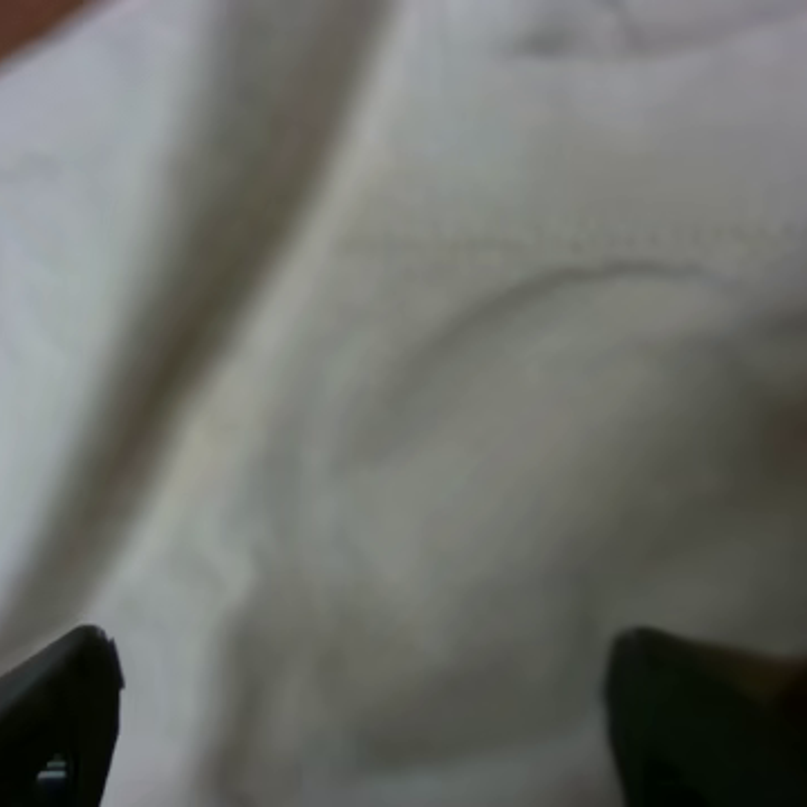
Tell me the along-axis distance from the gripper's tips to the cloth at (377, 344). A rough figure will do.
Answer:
2 inches
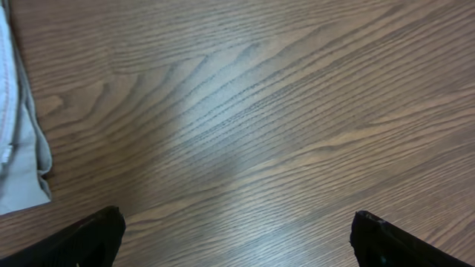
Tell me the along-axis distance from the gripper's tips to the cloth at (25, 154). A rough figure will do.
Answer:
3 inches
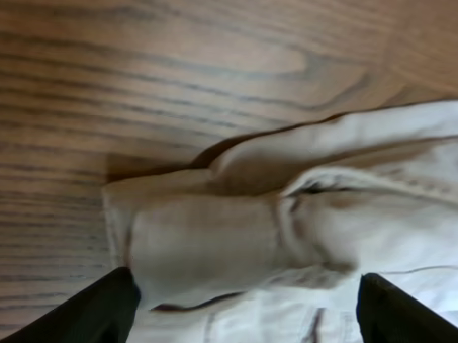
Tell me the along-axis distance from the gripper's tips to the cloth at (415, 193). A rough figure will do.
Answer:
3 inches
